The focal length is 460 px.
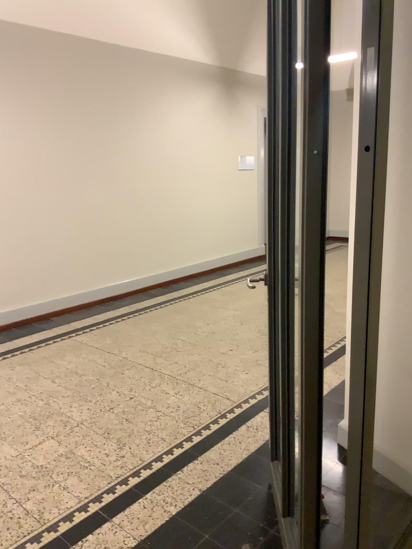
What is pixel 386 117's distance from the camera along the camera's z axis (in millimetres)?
1085

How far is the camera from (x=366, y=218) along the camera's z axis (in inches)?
44.3

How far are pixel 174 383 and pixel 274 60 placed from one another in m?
2.42

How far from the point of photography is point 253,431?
2.71 meters

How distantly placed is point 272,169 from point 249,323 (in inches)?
112

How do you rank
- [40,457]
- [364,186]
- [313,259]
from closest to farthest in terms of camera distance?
[364,186] < [313,259] < [40,457]

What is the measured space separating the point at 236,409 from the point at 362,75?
235 centimetres

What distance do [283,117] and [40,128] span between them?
3.76 m

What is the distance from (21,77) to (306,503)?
4.72 meters

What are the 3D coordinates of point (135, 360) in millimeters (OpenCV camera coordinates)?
(-583, 766, 3803)

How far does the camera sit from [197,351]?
13.0ft

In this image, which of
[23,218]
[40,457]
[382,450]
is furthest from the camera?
[23,218]

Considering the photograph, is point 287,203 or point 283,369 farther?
point 283,369

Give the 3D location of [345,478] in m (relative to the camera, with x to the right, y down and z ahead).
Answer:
(0.41, 0.61, 1.33)

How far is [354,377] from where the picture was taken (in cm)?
126

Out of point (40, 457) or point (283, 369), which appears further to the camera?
point (40, 457)

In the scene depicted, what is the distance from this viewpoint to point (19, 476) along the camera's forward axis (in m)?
2.36

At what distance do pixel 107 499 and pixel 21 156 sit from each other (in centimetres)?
359

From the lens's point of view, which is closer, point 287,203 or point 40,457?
point 287,203

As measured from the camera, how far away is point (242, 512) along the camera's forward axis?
2.03 meters

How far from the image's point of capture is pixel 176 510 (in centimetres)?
207

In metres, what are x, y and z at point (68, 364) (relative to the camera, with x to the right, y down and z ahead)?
(-1.12, 0.79, 3.74)

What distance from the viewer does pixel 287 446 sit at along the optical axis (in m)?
2.05
